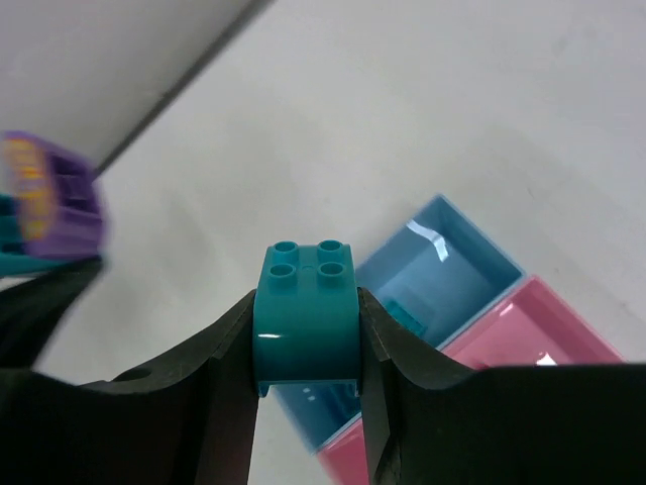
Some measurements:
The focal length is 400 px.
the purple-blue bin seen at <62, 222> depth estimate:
17.3 cm
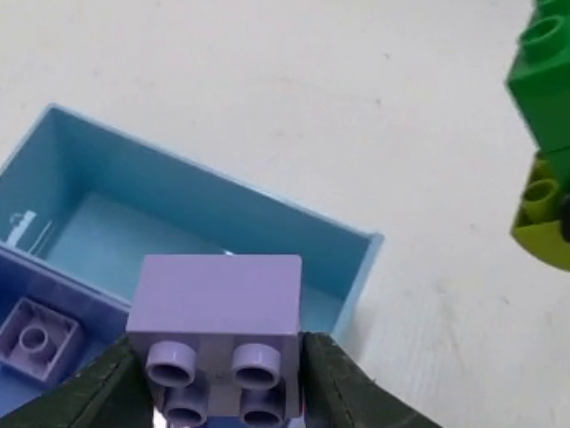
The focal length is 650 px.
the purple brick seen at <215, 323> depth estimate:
11.5 cm
